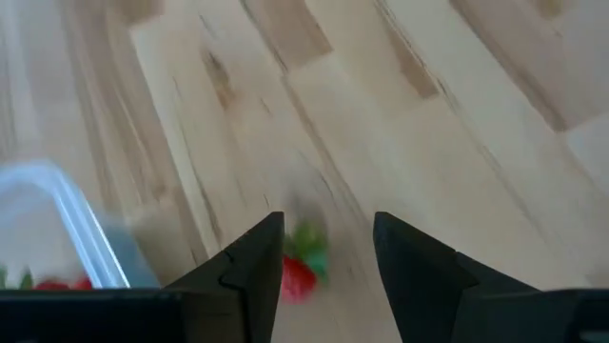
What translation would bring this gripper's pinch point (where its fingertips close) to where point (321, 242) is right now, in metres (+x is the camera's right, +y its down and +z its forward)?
(-0.002, 0.021, 0.073)

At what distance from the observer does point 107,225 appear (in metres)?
0.20

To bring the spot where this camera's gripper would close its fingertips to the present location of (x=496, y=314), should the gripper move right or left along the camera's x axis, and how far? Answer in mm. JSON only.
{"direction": "right", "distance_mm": 20}

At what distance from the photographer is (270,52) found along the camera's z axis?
0.23 metres

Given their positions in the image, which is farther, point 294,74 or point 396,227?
point 294,74

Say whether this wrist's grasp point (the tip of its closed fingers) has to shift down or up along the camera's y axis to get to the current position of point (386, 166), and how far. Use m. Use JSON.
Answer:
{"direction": "up", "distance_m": 0.024}

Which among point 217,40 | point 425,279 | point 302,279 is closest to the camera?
point 425,279

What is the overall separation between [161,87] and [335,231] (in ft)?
0.55

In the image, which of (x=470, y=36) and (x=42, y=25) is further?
(x=42, y=25)

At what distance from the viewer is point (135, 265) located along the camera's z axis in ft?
0.60

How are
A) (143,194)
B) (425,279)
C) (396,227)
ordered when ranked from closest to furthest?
(425,279), (396,227), (143,194)

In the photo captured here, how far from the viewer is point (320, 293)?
0.17 meters

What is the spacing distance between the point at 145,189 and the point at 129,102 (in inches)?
2.79

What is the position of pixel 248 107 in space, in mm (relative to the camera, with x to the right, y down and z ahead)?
(-41, -48, 219)

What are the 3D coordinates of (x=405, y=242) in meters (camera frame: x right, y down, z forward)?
(0.026, 0.018, 0.080)

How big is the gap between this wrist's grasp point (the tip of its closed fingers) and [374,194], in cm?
8.6

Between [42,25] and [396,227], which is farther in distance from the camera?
[42,25]

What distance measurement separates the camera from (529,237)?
170 mm

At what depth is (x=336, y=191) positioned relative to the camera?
0.631 ft

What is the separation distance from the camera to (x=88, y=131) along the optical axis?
0.748ft

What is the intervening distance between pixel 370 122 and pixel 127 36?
206mm

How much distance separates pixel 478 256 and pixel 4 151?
332mm

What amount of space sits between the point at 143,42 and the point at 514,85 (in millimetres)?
272

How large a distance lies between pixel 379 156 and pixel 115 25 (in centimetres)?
23.9

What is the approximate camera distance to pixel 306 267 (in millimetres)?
171

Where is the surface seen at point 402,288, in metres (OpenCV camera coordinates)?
(0.026, 0.030, 0.082)

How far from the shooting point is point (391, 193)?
0.615 ft
